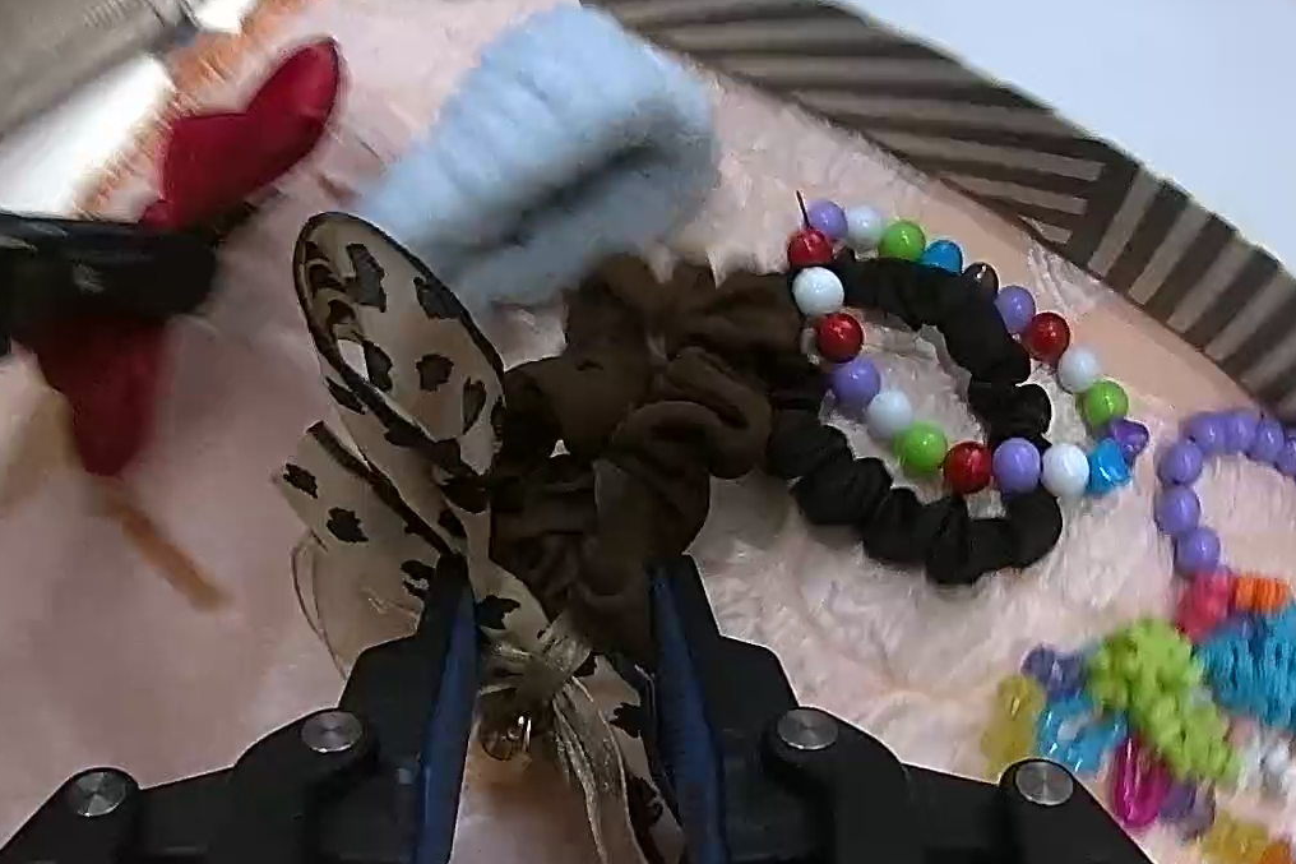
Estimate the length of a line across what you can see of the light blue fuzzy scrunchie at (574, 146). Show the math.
Physical size ~ 4.8 cm
Edges: (458, 88), (644, 245)
Apparent size = sqrt((644 - 458)**2 + (245 - 88)**2) = 243 px
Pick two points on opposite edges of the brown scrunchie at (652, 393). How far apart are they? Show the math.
Physical size ~ 3.4 cm
Edges: (530, 362), (713, 477)
Apparent size = sqrt((713 - 530)**2 + (477 - 362)**2) = 216 px
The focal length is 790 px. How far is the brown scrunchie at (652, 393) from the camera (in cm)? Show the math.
Depth = focal length * physical size / apparent size = 790 * 3.4 / 216 = 12.4 cm
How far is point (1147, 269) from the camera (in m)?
0.118
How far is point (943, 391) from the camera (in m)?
0.134
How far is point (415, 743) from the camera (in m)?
0.077
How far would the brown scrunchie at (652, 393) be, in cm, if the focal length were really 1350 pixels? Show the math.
Depth = focal length * physical size / apparent size = 1350 * 3.4 / 216 = 21.2 cm
